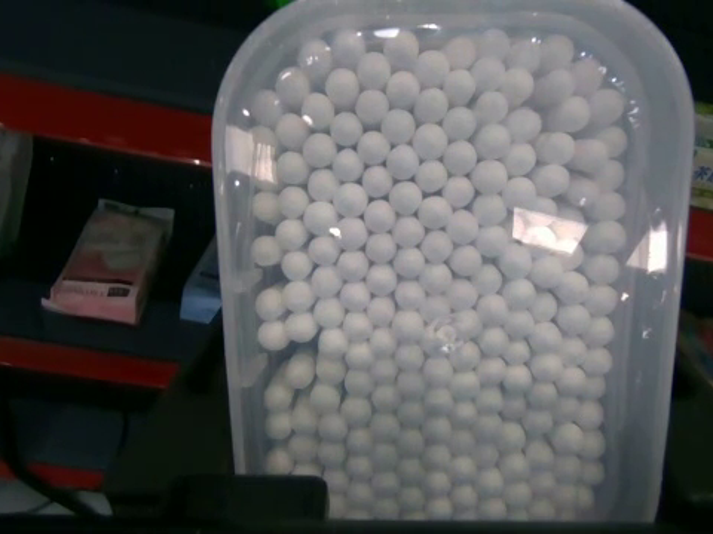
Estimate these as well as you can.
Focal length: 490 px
The point at (46, 454) has a depth from the camera of 942 mm.
The point at (5, 77) has a depth from the camera of 368 mm.
The point at (98, 266) has a depth from the camera of 733 mm.
